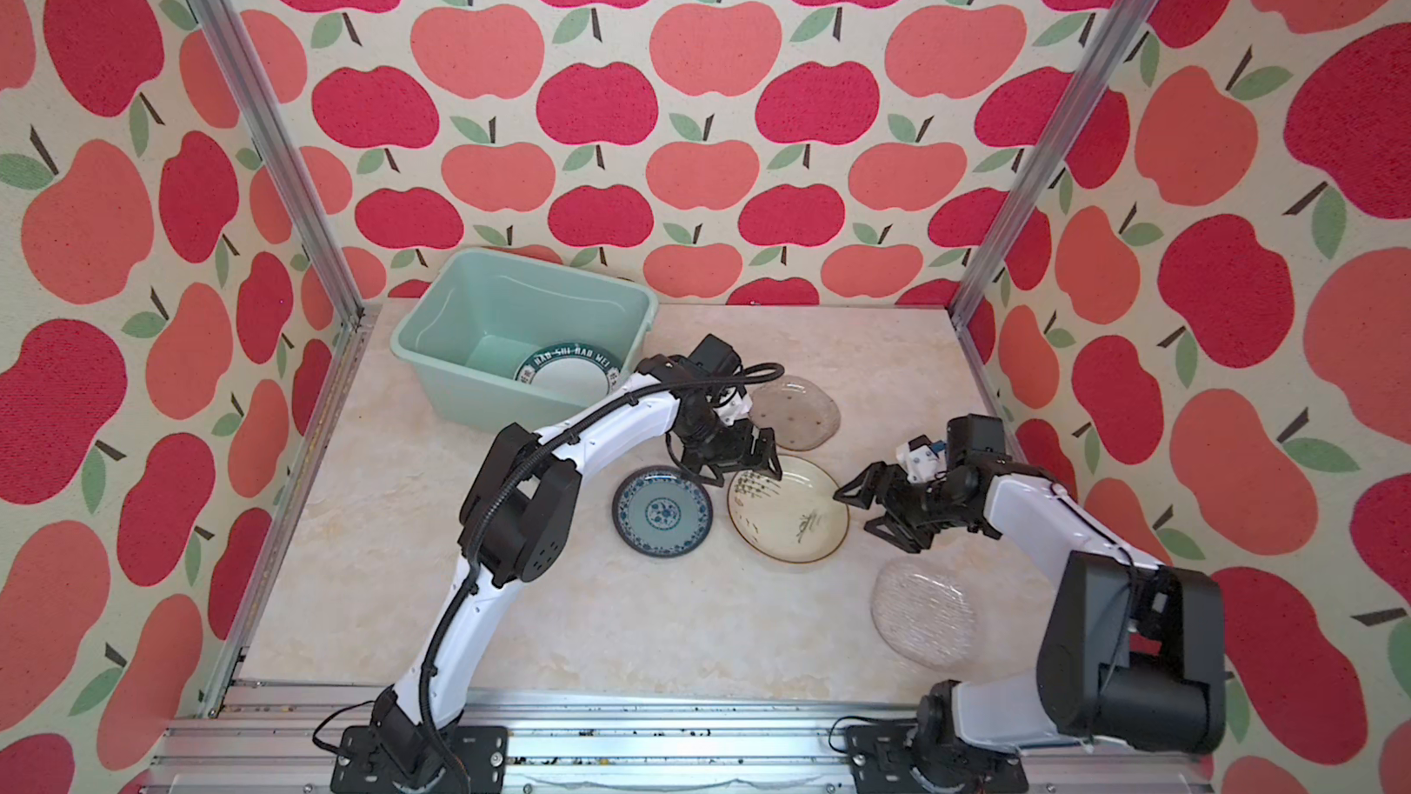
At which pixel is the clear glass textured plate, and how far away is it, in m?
(928, 613), 0.869 m
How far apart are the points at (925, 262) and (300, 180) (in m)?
1.107
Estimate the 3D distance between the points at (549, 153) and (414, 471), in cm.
55.6
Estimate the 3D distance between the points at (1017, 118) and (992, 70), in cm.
9.8
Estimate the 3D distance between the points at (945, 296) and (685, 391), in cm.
80.3
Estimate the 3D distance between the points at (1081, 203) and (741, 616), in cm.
78.9
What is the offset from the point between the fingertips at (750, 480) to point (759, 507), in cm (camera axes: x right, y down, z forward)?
2.2, 4.8, 4.4
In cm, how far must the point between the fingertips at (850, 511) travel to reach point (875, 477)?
9.5
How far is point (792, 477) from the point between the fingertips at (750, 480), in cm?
10.4
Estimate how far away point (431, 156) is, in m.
1.026
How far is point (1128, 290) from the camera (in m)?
0.850
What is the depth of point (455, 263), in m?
1.049
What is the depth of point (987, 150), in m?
1.021
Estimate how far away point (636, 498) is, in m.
0.973
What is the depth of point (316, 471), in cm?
101.6
